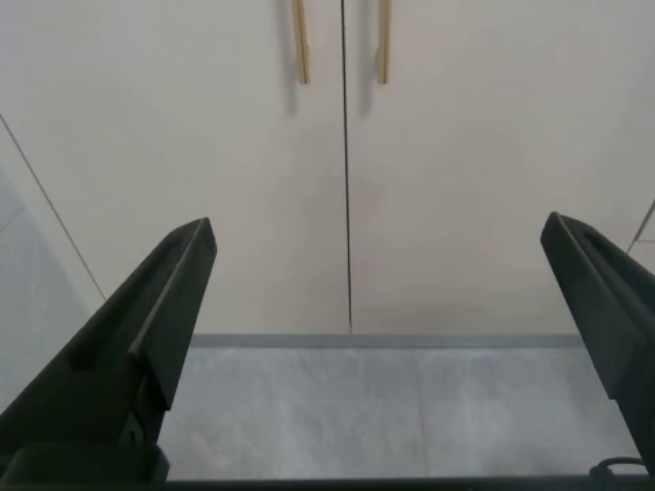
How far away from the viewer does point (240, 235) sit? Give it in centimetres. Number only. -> 61.8
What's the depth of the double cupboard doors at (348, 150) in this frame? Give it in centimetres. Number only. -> 52.3
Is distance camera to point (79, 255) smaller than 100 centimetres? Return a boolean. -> true
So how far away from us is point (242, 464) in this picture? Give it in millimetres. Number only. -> 705
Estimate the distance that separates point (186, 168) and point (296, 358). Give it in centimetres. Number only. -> 43.2
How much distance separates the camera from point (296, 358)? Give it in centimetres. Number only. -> 83.2
